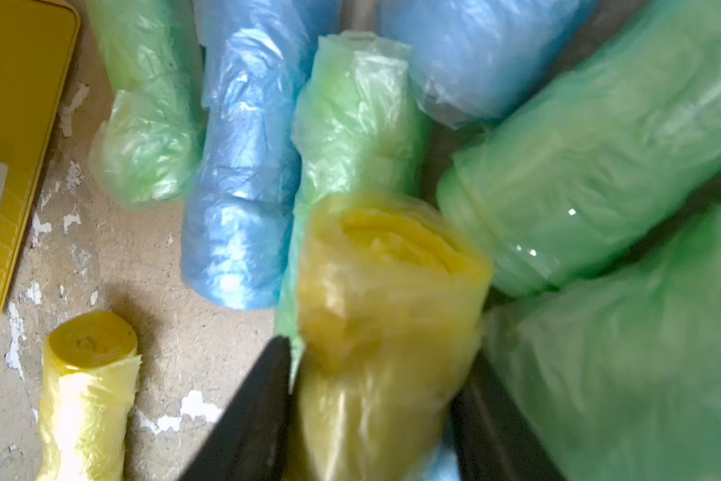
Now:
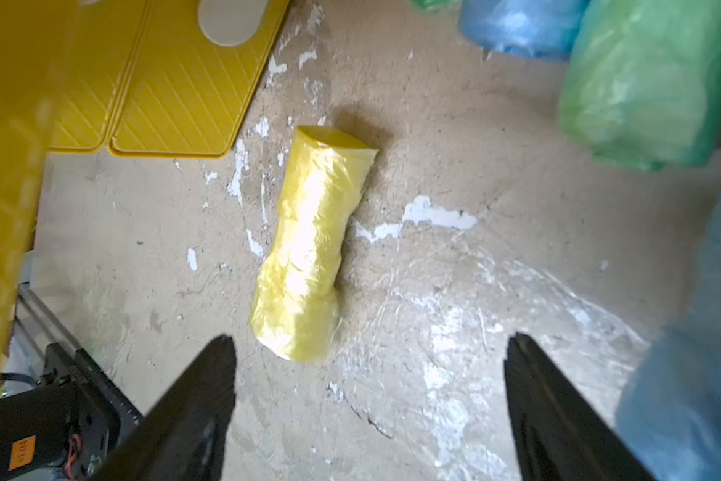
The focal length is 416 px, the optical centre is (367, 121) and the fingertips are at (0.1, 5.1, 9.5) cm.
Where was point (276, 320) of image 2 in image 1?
out of view
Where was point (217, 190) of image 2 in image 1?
out of view
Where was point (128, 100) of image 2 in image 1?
out of view
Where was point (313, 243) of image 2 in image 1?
[82, 466]
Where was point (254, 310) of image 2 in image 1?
out of view
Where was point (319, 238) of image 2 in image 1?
[89, 459]
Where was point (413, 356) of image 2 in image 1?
out of view
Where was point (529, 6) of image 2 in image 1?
[230, 279]
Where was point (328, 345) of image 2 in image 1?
out of view
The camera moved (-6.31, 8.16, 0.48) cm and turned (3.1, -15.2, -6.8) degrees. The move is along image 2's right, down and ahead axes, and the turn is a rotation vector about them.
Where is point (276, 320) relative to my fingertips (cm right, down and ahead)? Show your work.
In image 1: out of view, so can't triangulate
Depth ~ 19.2 cm
Right of the camera ~ -4.2 cm
Down from the camera ~ 8.6 cm
From the fingertips = (right, down, depth) - fingertips = (-4.2, 8.6, 19.2) - (0.1, 5.1, 9.5) = (-4.3, 3.5, 9.7) cm
Between the fingers? no
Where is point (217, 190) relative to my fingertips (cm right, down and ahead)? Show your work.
In image 1: out of view, so can't triangulate
Depth ~ 29.3 cm
Right of the camera ~ -10.5 cm
Down from the camera ~ 4.5 cm
From the fingertips = (right, down, depth) - fingertips = (-10.5, 4.5, 29.3) - (0.1, 5.1, 9.5) = (-10.6, -0.6, 19.8) cm
Between the fingers? no
